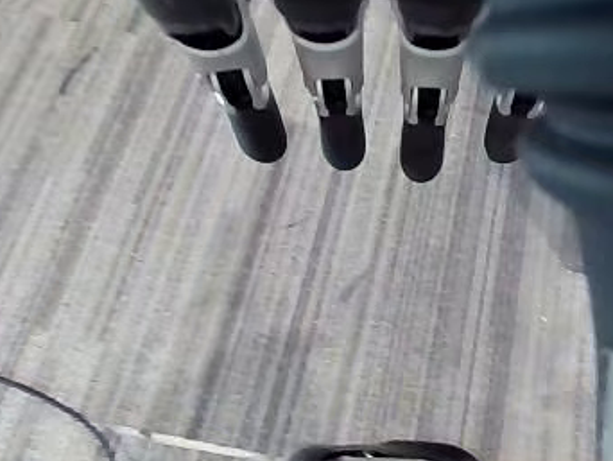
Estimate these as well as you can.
Estimate the true distance between the point at (316, 210) and the point at (101, 142). In mm, please.
Answer: 256 mm
Estimate the true distance between the point at (312, 445) and the point at (312, 207). In mm, please.
Answer: 242 mm
Estimate the true distance between the point at (418, 230) and the point at (61, 399). In mm, please.
Answer: 375 mm
Tell me the distance from the viewpoint to the point at (316, 210). In mm, please.
Answer: 591 mm
which is deeper the point at (101, 142) or the point at (303, 336)
Answer: The point at (101, 142)
Please report the distance between the lens and the point at (312, 445). In mm, please.
Answer: 491 mm
Where along the depth axis is the point at (61, 399), counting from the camera? In mm, please.
Answer: 558 mm
Give me the depth of the point at (418, 230). In mm, please.
Answer: 560 mm
